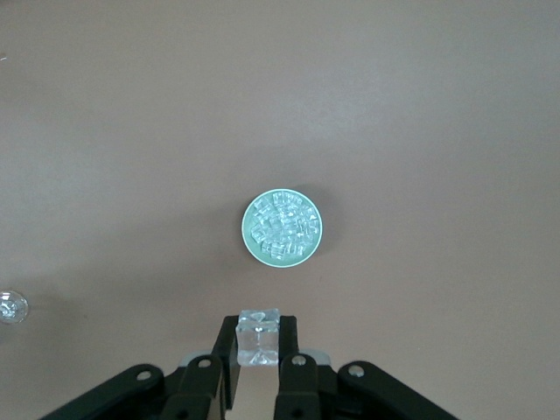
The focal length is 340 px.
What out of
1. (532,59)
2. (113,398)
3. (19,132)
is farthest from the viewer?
(19,132)

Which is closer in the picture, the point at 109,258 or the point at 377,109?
the point at 377,109

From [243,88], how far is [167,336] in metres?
0.489

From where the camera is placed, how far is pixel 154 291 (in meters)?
0.645

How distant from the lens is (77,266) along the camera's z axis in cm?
63.9

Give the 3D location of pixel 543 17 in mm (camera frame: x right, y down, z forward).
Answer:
(427, -317, 549)

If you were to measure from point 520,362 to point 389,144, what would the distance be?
19.72 inches

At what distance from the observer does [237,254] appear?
2.062 ft

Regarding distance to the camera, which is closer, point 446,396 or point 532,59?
point 532,59

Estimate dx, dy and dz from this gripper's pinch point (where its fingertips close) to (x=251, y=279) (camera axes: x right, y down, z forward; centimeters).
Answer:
(-4.6, 6.8, 47.2)

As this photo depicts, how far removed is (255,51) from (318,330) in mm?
519

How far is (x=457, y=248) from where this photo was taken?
61.8cm

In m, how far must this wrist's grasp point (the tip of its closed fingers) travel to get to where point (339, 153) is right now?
0.472

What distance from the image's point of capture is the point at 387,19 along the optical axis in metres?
0.555

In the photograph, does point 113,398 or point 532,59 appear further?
point 532,59

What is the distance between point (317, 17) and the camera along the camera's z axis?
557mm

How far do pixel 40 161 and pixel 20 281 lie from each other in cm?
23.9

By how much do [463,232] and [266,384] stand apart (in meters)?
0.479

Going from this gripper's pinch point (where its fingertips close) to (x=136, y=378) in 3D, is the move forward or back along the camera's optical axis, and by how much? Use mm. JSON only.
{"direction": "back", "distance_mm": 58}

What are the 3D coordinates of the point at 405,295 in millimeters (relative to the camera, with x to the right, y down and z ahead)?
(233, 158, 635)

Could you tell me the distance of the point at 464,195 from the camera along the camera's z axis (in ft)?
1.973

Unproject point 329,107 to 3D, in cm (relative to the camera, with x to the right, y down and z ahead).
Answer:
(8.1, -17.9, 58.1)

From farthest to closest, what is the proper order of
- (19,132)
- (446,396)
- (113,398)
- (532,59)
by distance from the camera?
(446,396), (19,132), (532,59), (113,398)

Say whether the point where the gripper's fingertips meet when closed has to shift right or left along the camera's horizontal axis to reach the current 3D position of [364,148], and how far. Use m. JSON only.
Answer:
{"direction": "right", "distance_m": 0.155}

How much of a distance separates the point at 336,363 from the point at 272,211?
334 mm

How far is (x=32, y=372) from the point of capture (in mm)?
680

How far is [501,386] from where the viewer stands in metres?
0.665
